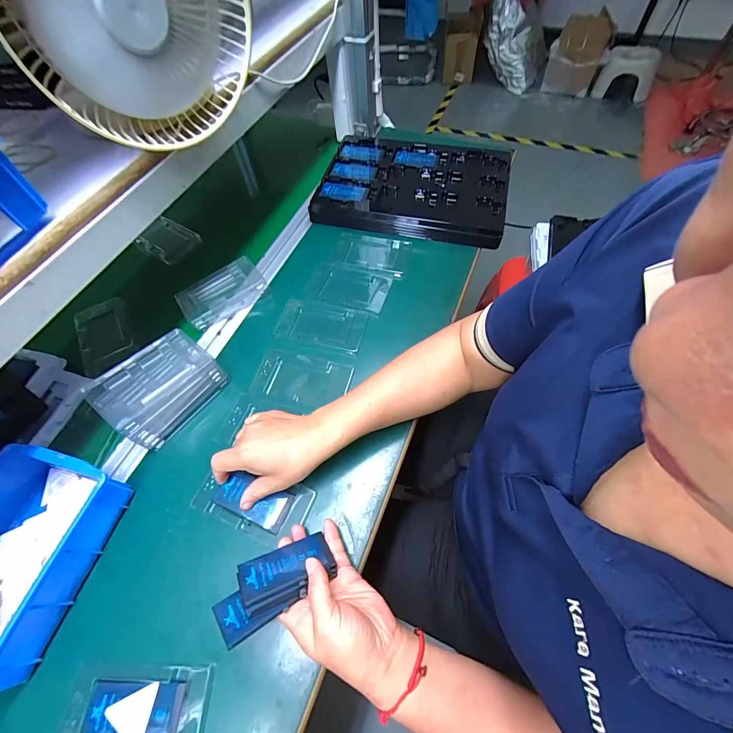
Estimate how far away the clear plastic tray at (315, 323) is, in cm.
52.3
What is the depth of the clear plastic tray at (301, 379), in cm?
48.1
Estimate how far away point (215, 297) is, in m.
0.531
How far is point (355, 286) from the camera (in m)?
0.552
